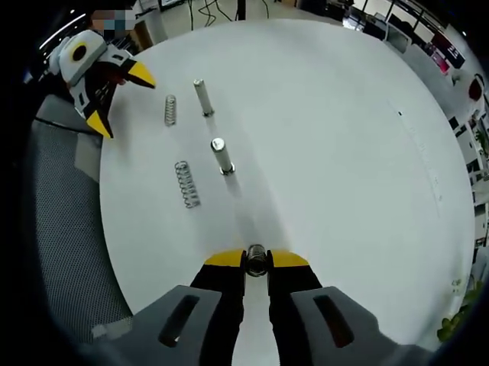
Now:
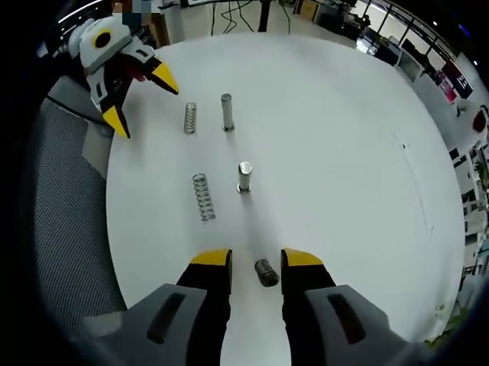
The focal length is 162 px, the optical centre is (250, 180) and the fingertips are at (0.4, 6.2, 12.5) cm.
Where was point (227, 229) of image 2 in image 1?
[213, 214]
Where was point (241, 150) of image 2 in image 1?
[222, 133]
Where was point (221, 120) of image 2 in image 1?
[200, 107]
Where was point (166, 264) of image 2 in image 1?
[158, 258]
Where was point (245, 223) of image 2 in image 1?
[232, 207]
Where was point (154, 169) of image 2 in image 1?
[140, 165]
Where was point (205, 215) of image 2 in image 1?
[189, 202]
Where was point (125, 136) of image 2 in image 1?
[109, 137]
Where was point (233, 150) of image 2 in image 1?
[213, 134]
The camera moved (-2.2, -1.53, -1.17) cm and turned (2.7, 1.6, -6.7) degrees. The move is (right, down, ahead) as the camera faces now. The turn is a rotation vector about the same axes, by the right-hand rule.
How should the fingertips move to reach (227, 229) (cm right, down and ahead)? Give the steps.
Same point in image 1: (213, 214)
Lens distortion: small
With the camera's turn undone = (213, 214) rotated by (-2.7, -1.6, 6.7) degrees = (204, 217)
Parallax in x = 204 - 227 = -23 px
Pixels from centre = 204 - 250 = -46 px
Depth = (focal length · move right - pixels from centre · move ahead) / parallax = (162 · (-2.2) - (-46) · (-1.17)) / (-23) = (-356.4 - 53.82) / (-23) = -410.22 / (-23) = 17.8 cm
Right of the camera ≈ -2.7 cm
Down from the camera ≈ 5.5 cm
Offset = (right, down, depth) - fingertips = (-2.7, 5.5, 17.8) - (0.4, 6.2, 12.5) = (-3.1, -0.7, 5.3) cm
Between the fingers? no
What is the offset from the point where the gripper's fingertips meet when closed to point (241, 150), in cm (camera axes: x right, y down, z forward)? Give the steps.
Same point in image 1: (222, 133)
Lens distortion: small
With the camera's turn undone = (222, 133) rotated by (-2.7, -1.6, 6.7) degrees = (223, 138)
Parallax in x = 223 - 241 = -18 px
Pixels from centre = 223 - 250 = -27 px
Depth = (focal length · move right - pixels from centre · move ahead) / parallax = (162 · (-2.2) - (-27) · (-1.17)) / (-18) = (-356.4 - 31.59) / (-18) = -387.99 / (-18) = 21.6 cm
Right of the camera = (x - centre x) · depth / focal length = (241 - 250) · 21.6 / 162 = -1.2 cm
Down from the camera = (y - centre y) · depth / focal length = (150 - 180) · 21.6 / 162 = -4.0 cm
Offset = (right, down, depth) - fingertips = (-1.2, -4.0, 21.6) - (0.4, 6.2, 12.5) = (-1.6, -10.2, 9.1) cm
Between the fingers? no
